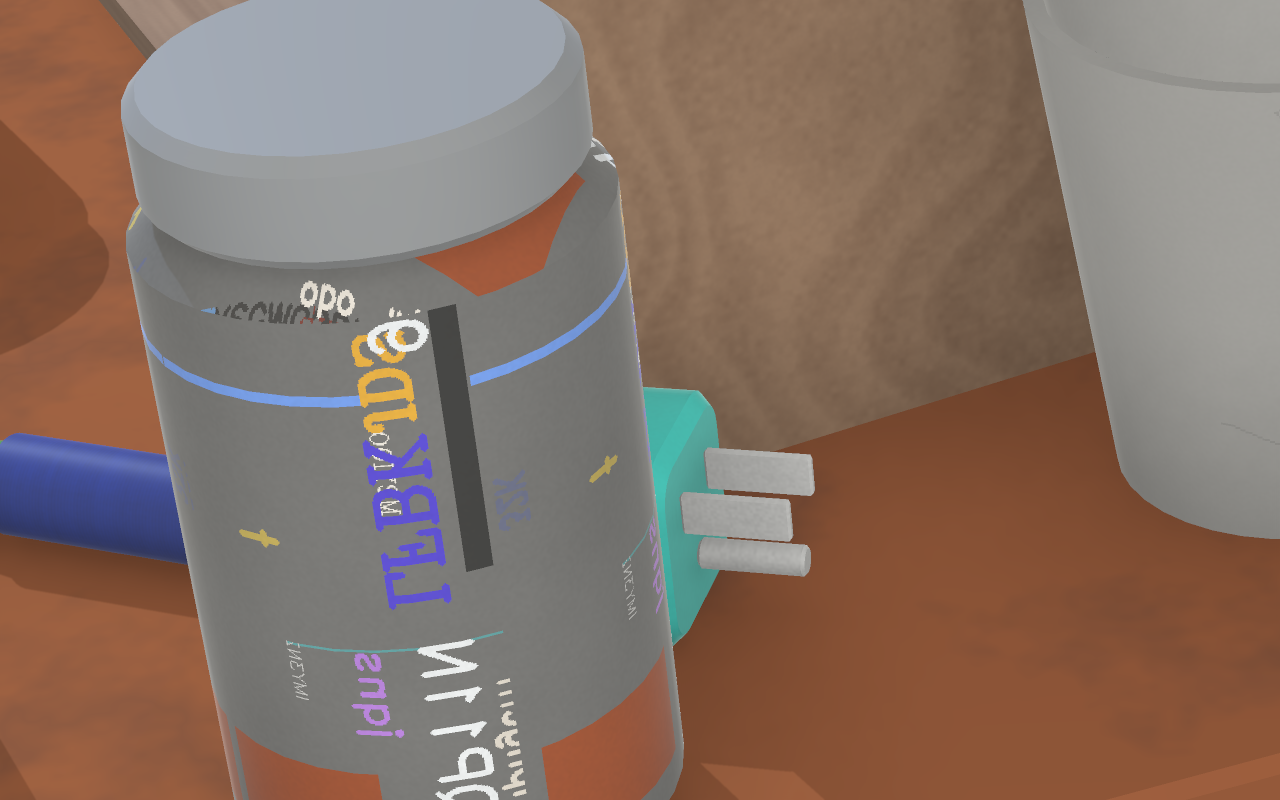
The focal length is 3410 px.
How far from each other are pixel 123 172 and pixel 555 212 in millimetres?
272

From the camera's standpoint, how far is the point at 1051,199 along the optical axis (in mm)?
555

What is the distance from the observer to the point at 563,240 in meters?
0.416

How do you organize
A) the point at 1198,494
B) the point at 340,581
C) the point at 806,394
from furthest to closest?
1. the point at 806,394
2. the point at 1198,494
3. the point at 340,581

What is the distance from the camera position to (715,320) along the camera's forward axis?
1.768 ft

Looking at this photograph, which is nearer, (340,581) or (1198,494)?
(340,581)

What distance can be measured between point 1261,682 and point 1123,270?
6.4 centimetres

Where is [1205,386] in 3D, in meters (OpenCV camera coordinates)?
(0.084, -0.002, 0.504)

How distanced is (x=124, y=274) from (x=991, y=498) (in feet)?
0.605

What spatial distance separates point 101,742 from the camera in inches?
19.73

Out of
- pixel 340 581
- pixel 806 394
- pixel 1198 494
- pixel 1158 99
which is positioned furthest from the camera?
pixel 806 394

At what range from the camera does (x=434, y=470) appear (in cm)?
41.6

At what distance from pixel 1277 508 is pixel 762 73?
10.2cm

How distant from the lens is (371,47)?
1.396 feet

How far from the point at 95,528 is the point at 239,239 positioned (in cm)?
14.3

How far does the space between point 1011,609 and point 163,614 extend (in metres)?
0.131

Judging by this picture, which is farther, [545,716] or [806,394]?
[806,394]

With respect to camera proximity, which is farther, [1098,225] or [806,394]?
[806,394]

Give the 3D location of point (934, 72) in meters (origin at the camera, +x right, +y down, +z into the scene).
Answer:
(0.046, -0.051, 0.535)

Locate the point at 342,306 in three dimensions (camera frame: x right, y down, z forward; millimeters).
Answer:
(-35, -11, 406)

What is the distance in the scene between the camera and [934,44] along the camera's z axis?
1.749 ft

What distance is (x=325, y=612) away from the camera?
1.402ft

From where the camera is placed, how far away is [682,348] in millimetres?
539
